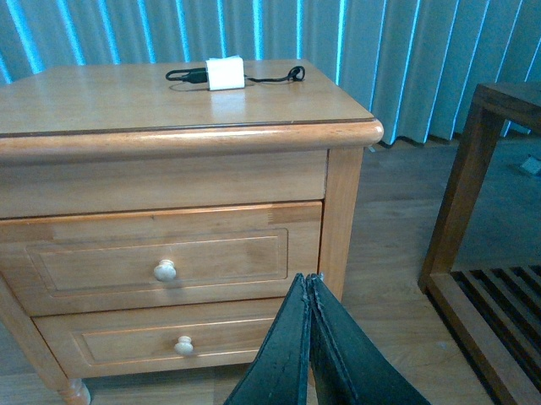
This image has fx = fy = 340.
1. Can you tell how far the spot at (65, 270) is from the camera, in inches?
The spot at (65, 270) appears at a camera distance of 15.5 inches.
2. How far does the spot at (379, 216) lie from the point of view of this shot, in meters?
Looking through the camera, the spot at (379, 216) is about 1.053 meters away.
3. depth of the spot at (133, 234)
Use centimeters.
The spot at (133, 234) lies at roughly 37.4 centimeters from the camera.
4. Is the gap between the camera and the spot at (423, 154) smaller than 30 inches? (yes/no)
No.
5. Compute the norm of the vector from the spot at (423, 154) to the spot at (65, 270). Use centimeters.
The 3D distance between the spot at (423, 154) and the spot at (65, 270) comes to 141.3 centimeters.
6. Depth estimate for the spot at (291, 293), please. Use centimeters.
The z-distance from the camera to the spot at (291, 293) is 8.8 centimeters.
